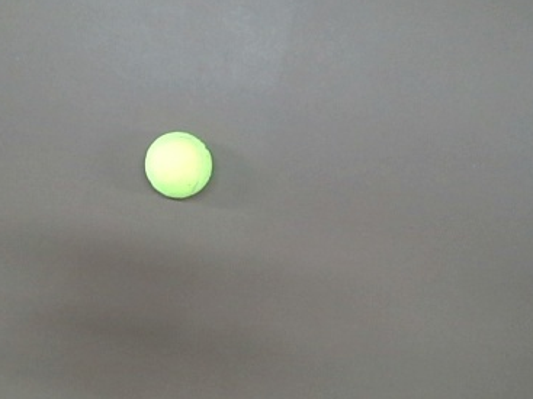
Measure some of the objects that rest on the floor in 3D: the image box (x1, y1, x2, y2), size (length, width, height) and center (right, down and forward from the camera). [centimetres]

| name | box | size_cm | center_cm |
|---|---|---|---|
| yellow-green tennis ball | [145, 132, 213, 199] | [6.5, 6.3, 3.9] | [-8.7, -3.4, 56.3] |

